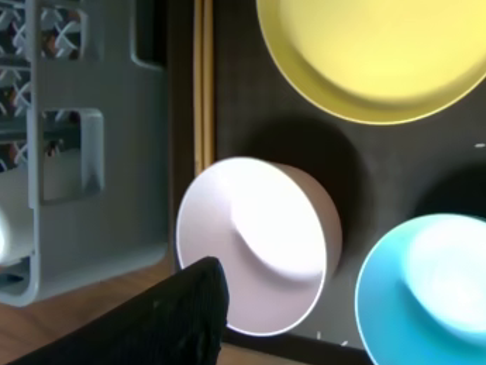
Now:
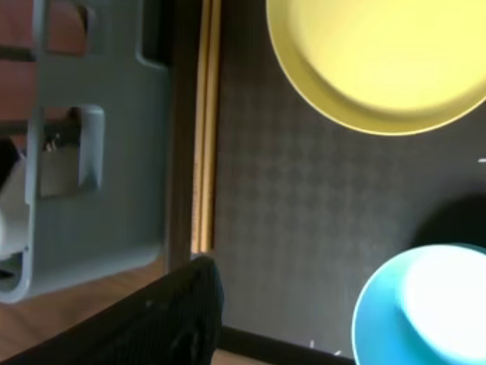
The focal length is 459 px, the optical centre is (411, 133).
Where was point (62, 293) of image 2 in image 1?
[75, 296]
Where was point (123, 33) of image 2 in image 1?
[117, 35]
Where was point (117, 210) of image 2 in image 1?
[121, 211]
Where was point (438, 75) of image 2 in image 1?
[431, 62]
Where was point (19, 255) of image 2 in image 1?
[26, 259]
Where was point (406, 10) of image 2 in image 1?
out of view
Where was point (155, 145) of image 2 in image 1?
[156, 146]
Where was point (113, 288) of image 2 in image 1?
[123, 288]
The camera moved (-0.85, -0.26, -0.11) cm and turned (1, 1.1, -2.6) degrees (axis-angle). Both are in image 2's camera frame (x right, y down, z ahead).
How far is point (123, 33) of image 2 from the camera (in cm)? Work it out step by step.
Match in image 1: (117, 35)
Lens distortion: small
Without the rotation = (117, 35) rotated by (-1, -1.1, 2.6) degrees = (110, 29)
Disparity in x = 110 - 123 = -13 px
Pixels from centre = 110 - 411 = -301 px
Depth = (focal length · move right - pixels from centre · move ahead) / disparity = (459 · (-0.85) - (-301) · (-0.11)) / (-13) = (-390.15 - 33.11) / (-13) = -423.26 / (-13) = 32.6 cm
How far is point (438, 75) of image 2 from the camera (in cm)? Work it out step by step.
Match in image 1: (431, 62)
Lens distortion: small
Without the rotation = (431, 62) rotated by (-1, -1.1, 2.6) degrees = (425, 71)
Disparity in x = 425 - 438 = -13 px
Pixels from centre = 425 - 411 = 14 px
Depth = (focal length · move right - pixels from centre · move ahead) / disparity = (459 · (-0.85) - 14 · (-0.11)) / (-13) = (-390.15 - (-1.54)) / (-13) = -388.61 / (-13) = 29.9 cm
